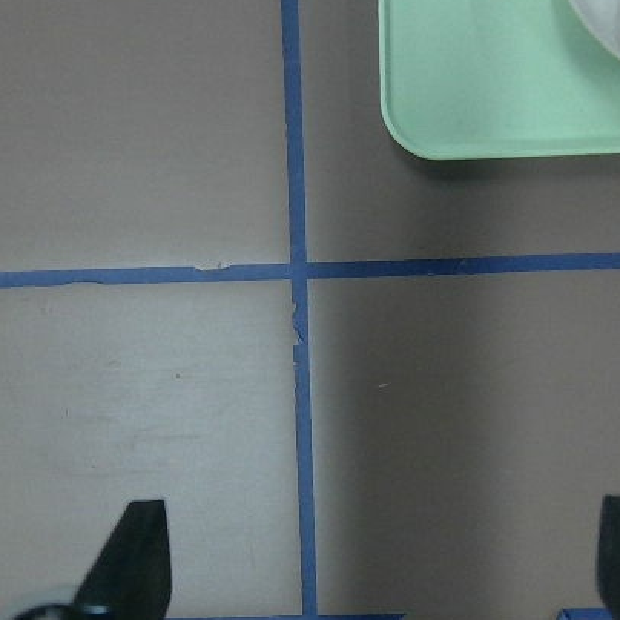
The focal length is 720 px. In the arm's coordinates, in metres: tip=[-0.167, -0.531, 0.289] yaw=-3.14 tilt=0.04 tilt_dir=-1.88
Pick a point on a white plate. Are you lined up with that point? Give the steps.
White plate: pixel (605, 0)
Where the gripper would land: (354, 325)
Offset right in the picture: about 0.146 m
Offset up in the picture: about 0.186 m
Picture right, in the arm's axes = (cos(yaw), sin(yaw)) = (cos(-3.14), sin(-3.14)) = (-1.000, -0.002)
Picture up, in the arm's axes = (-sin(yaw), cos(yaw)) = (0.002, -1.000)
Move = offset right * picture right + offset up * picture up = 0.146 * (-1.000, -0.002) + 0.186 * (0.002, -1.000) = (-0.146, -0.186) m
New position = tip + move = (-0.167, -0.531) + (-0.146, -0.186) = (-0.313, -0.717) m
Distance to move = sqrt((-0.146)^2 + (-0.186)^2) = 0.236 m
Lined up (within 0.02 m)? 0.236 >= 0.02, so no
